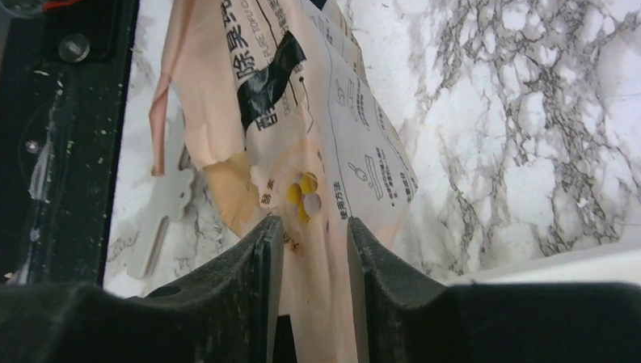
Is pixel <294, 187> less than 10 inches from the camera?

yep

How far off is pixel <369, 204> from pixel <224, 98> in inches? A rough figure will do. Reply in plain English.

I get 4 inches.

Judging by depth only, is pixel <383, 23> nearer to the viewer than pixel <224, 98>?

nope

